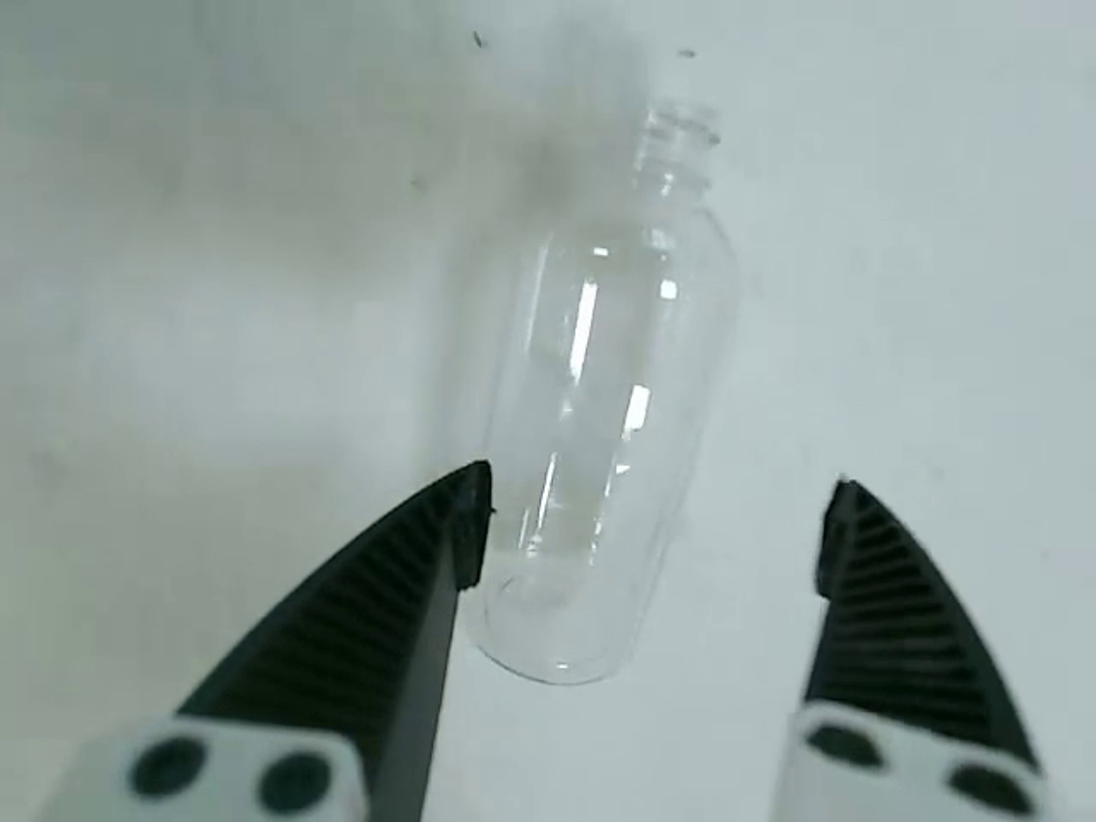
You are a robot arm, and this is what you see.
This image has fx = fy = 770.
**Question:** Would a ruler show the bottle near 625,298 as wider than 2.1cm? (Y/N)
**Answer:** Y

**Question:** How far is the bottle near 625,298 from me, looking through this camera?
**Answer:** 17.3cm

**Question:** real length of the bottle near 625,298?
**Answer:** 14.6cm

